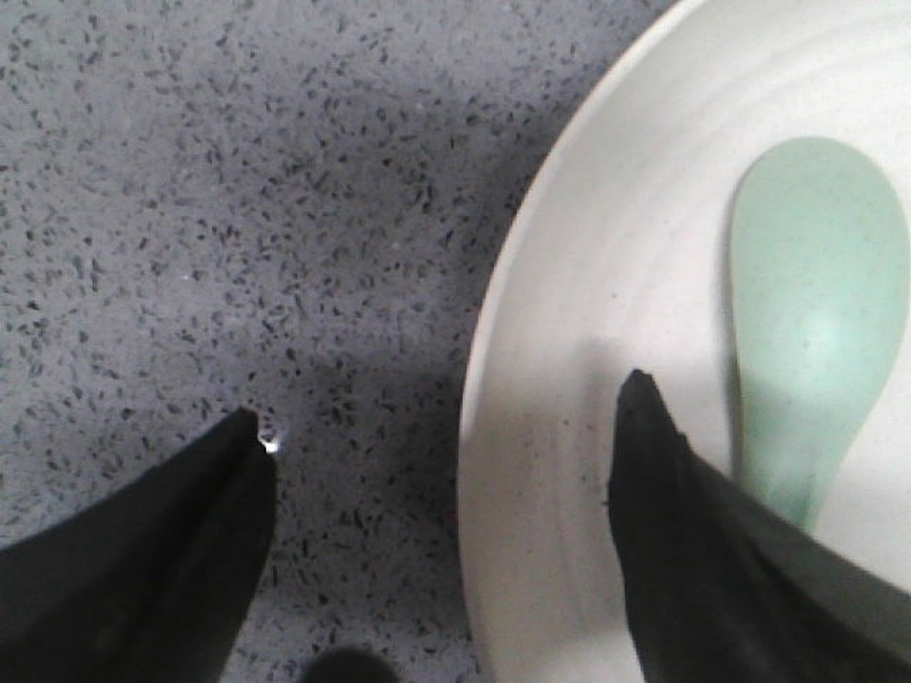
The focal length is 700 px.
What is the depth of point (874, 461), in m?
0.150
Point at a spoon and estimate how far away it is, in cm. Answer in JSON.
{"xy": [814, 320], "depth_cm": 14.1}
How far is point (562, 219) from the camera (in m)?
0.131
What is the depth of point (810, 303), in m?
0.141
